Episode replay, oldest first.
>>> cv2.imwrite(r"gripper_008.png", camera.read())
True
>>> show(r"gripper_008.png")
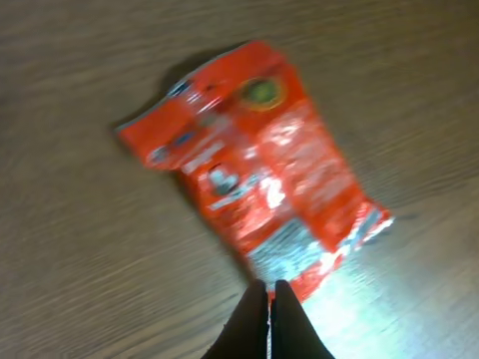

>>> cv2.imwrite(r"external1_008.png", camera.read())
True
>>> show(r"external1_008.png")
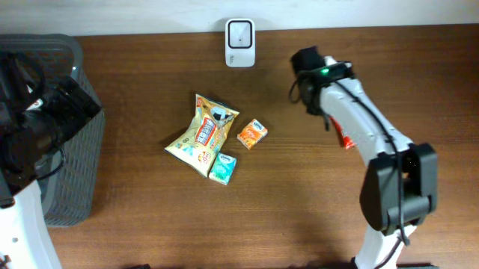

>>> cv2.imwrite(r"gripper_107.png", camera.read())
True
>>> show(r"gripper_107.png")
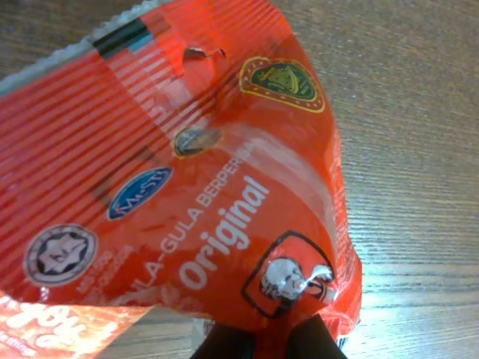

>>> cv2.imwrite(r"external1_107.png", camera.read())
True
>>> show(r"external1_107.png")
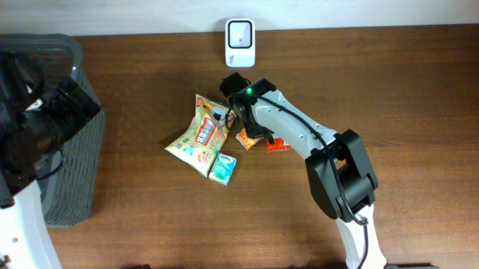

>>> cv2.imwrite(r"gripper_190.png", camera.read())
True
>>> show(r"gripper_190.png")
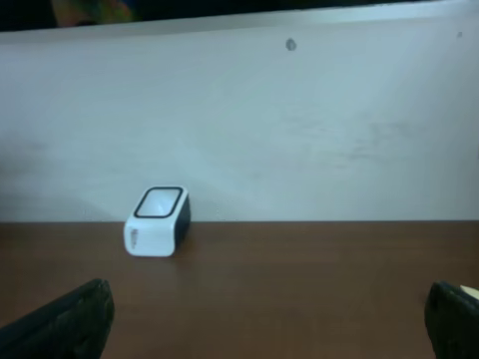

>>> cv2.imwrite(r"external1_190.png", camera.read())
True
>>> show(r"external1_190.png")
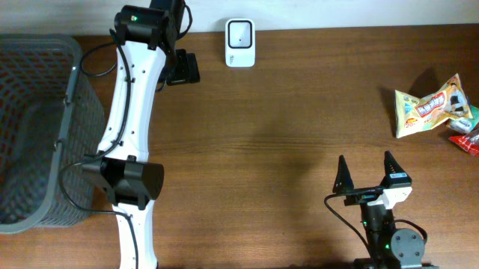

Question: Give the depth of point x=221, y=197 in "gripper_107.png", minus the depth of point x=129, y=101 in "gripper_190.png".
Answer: -22.4 inches.

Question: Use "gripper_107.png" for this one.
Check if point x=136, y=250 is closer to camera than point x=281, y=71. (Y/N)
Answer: Y.

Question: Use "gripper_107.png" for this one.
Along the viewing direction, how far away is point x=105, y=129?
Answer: Around 4.3 inches.

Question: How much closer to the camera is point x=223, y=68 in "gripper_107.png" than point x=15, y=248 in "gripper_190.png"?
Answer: 21.4 inches.

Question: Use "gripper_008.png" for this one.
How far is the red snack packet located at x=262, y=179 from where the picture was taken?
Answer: Around 7.7 inches.

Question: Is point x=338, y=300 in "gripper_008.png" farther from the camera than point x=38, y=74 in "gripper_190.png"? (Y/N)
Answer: N.

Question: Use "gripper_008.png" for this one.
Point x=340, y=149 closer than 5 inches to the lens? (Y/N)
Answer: N.

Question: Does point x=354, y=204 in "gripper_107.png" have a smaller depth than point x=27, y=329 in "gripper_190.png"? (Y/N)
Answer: N.

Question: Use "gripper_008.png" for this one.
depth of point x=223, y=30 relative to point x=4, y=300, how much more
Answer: Around 1.8 inches.

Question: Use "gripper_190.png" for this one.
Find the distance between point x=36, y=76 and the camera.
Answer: Around 26.1 inches.

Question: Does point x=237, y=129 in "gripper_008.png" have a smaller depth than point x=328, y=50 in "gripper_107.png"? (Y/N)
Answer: N.

